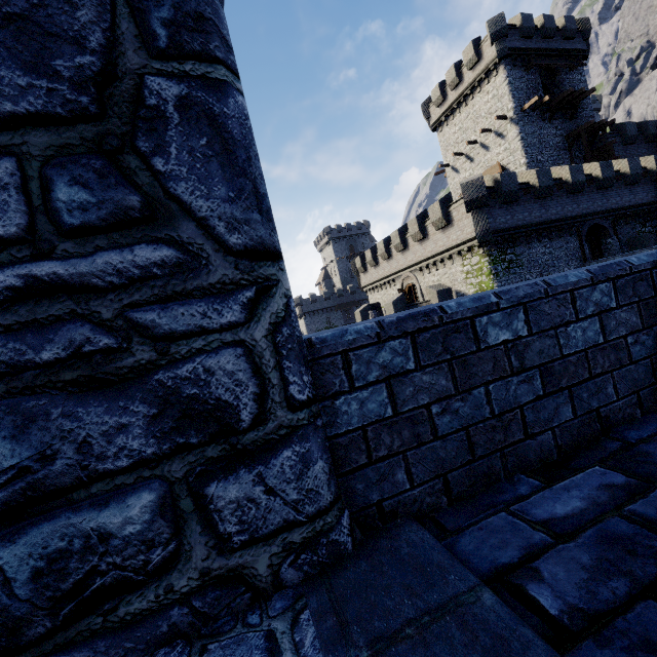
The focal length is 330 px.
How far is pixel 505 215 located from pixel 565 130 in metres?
17.4

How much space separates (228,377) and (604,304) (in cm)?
232

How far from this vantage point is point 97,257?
1211 mm

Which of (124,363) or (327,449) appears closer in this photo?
(124,363)

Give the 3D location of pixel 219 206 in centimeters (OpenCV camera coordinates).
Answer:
(-45, -50, 134)

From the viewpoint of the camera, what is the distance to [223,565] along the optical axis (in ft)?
4.19

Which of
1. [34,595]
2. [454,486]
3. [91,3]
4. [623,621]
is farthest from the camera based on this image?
[454,486]

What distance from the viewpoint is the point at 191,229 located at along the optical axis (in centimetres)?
131

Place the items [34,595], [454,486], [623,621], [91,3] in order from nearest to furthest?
[623,621] < [34,595] < [91,3] < [454,486]

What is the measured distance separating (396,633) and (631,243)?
32.5 metres

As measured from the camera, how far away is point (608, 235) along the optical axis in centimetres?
2469

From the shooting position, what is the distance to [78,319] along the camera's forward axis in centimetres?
118

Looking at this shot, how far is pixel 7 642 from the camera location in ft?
3.55

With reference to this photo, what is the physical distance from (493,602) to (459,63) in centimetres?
4334

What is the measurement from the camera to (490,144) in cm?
3166

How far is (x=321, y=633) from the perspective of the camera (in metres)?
1.11

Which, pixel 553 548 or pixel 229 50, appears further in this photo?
pixel 229 50

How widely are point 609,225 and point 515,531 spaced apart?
105 feet

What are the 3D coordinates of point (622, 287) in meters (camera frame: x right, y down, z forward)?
(1.93, -0.27, 2.15)

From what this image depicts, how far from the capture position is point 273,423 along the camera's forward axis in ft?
4.47

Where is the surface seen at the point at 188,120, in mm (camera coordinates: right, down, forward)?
(-566, -840, 1327)

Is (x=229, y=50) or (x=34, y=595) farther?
(x=229, y=50)

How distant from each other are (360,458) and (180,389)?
0.88 m
